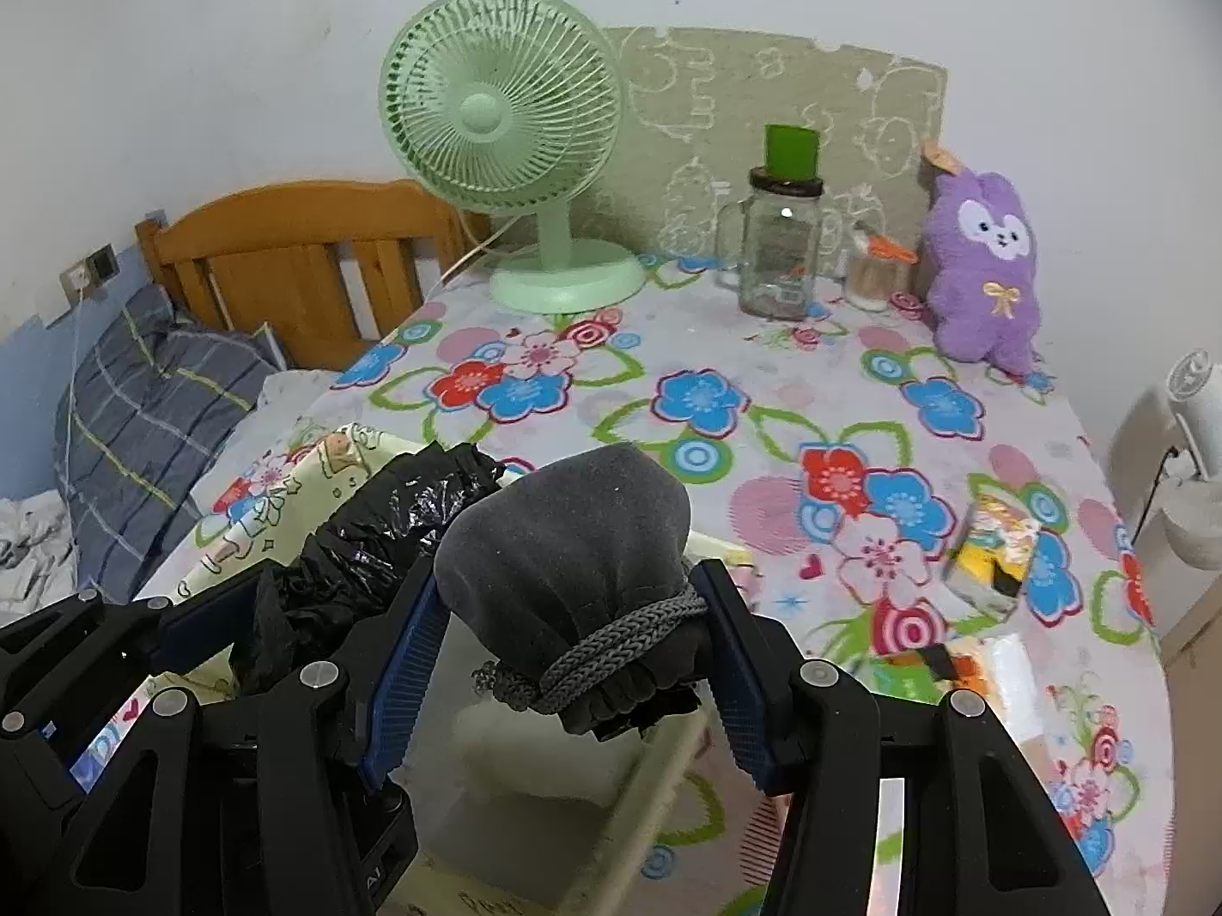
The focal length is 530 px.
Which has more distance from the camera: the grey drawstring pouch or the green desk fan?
Ranking the green desk fan and the grey drawstring pouch by depth, the farther comes out as the green desk fan.
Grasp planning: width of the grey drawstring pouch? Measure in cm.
The true width of the grey drawstring pouch is 4.5cm.
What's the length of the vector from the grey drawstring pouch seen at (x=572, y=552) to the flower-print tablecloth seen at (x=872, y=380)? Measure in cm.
Between the grey drawstring pouch and the flower-print tablecloth, the distance is 40.4cm.
